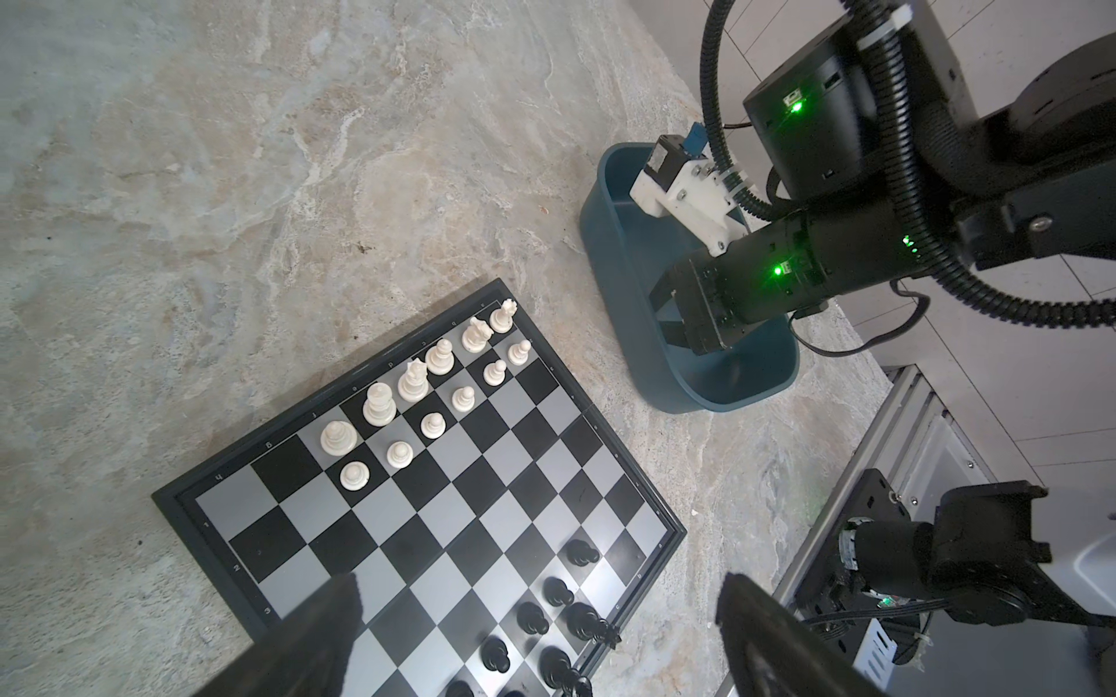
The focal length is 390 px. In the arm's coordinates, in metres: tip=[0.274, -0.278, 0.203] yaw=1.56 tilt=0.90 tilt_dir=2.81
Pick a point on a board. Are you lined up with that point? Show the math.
Board: at (451, 535)
Where the gripper would land, going straight down: (432, 561)
Error right in the picture: about 0.011 m
Error up in the picture: about 0.014 m
Picture right, in the arm's axes = (cos(yaw), sin(yaw)) = (cos(1.56), sin(1.56)) = (0.011, 1.000)
Picture up, in the arm's axes = (-sin(yaw), cos(yaw)) = (-1.000, 0.011)
Move = error right * picture right + error up * picture up = 0.011 * (0.011, 1.000) + 0.014 * (-1.000, 0.011) = (-0.014, 0.011) m
Goal = tip + move = (0.274, -0.278) + (-0.014, 0.011) = (0.260, -0.267) m
Length of the move = sqrt((-0.014)^2 + 0.011^2) = 0.018 m
Lined up (within 0.02 m)? 0.018 < 0.02, so yes
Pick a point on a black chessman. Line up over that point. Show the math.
Black chessman: at (590, 628)
Where the gripper would land, going straight down: (432, 561)
Error right in the picture: about 0.108 m
Error up in the picture: about -0.042 m
Picture right, in the arm's axes = (cos(yaw), sin(yaw)) = (cos(1.56), sin(1.56)) = (0.011, 1.000)
Picture up, in the arm's axes = (-sin(yaw), cos(yaw)) = (-1.000, 0.011)
Move = error right * picture right + error up * picture up = 0.108 * (0.011, 1.000) + (-0.042) * (-1.000, 0.011) = (0.043, 0.108) m
Goal = tip + move = (0.274, -0.278) + (0.043, 0.108) = (0.317, -0.170) m
Length of the move = sqrt(0.043^2 + 0.108^2) = 0.116 m
Lined up before moving (within 0.02 m)? 0.116 >= 0.02, so no
